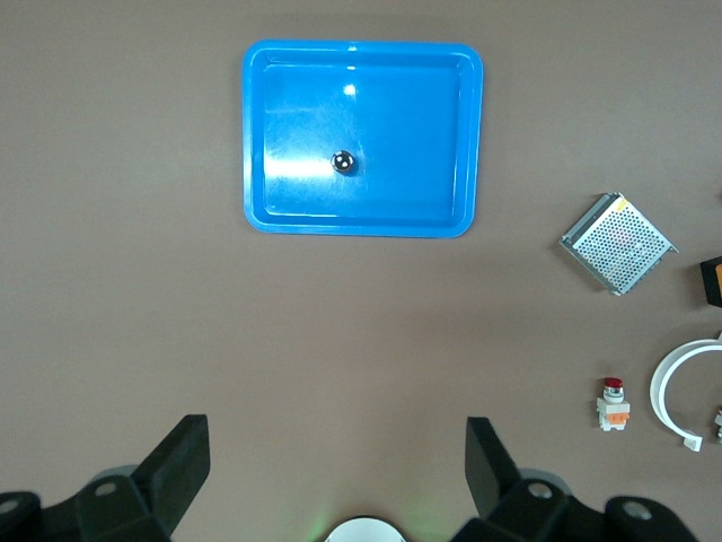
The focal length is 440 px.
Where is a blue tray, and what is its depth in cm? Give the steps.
Location: (397, 106)
Edges: (243, 136), (478, 141)
Apparent size = √((478 − 243)² + (141 − 136)²) = 235 px
Physical size ≈ 33.4 cm
Depth = focal length × physical size / apparent size = 440 × 33.4 / 235 = 62.5 cm
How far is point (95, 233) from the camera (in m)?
0.670
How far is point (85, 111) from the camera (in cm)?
63.9
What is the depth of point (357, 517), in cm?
75.0
